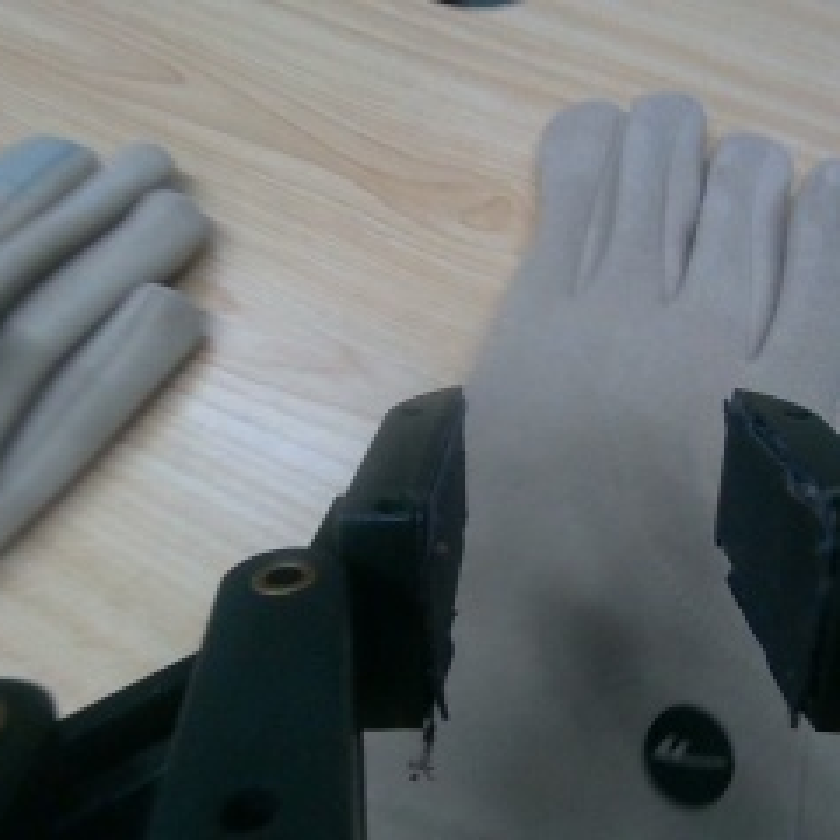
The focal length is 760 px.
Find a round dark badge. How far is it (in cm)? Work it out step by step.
Location: (687, 747)
Endpoints: (645, 754), (729, 754)
Apparent size = 729 - 645 = 84 px
Actual size ≈ 1.4 cm
Distance = focal length × actual size / apparent size = 760 × 1.4 / 84 = 12.7 cm
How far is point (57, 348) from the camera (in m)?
0.157
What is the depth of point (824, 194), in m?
0.183
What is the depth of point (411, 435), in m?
0.090
